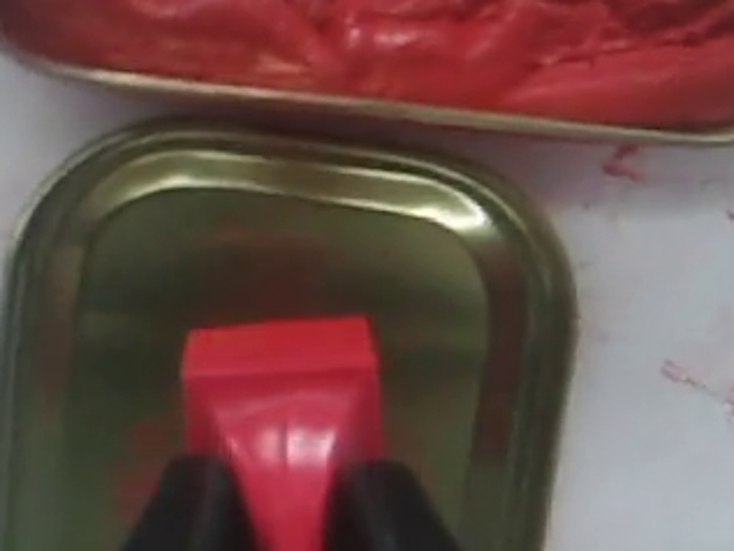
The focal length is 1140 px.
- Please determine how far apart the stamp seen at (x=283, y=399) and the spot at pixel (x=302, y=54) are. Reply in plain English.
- The real-world distance between the stamp seen at (x=283, y=399) and the spot at pixel (x=302, y=54) is approximately 0.064 m.
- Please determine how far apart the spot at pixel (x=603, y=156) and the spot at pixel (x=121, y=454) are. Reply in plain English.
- The real-world distance between the spot at pixel (x=603, y=156) and the spot at pixel (x=121, y=454) is approximately 0.087 m.
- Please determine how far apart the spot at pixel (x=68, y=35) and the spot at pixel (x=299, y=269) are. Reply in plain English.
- The real-world distance between the spot at pixel (x=68, y=35) and the spot at pixel (x=299, y=269) is approximately 0.047 m.
